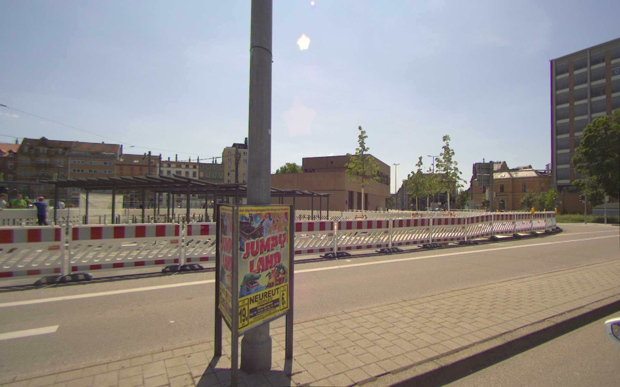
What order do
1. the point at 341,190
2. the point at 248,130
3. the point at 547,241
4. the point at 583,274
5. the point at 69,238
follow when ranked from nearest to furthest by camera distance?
the point at 248,130 → the point at 583,274 → the point at 69,238 → the point at 547,241 → the point at 341,190

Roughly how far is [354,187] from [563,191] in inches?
2365

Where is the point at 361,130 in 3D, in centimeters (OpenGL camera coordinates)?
(281, 361, -1828)

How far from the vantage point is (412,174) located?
26143mm

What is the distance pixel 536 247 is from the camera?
1082cm

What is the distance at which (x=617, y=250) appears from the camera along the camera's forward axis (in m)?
9.96

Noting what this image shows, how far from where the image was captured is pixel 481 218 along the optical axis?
13941mm

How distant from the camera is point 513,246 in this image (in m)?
11.0

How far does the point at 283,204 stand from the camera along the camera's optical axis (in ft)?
8.79

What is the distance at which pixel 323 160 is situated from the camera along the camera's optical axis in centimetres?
4076

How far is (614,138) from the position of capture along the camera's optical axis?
163 ft

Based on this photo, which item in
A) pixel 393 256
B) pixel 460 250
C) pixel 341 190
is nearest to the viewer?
pixel 393 256

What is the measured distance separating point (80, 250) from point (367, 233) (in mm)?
11875

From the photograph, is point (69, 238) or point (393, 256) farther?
point (393, 256)

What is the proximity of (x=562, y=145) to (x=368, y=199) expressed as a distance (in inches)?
2712

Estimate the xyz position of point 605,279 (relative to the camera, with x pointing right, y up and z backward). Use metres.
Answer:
(5.11, -1.40, -5.54)

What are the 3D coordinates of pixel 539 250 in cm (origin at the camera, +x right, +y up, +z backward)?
(726, -166, -1014)

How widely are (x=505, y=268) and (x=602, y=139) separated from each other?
5982 centimetres

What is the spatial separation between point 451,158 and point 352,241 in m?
11.3

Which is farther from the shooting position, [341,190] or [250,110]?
[341,190]

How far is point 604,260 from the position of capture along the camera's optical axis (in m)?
7.42

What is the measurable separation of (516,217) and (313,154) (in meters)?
28.2
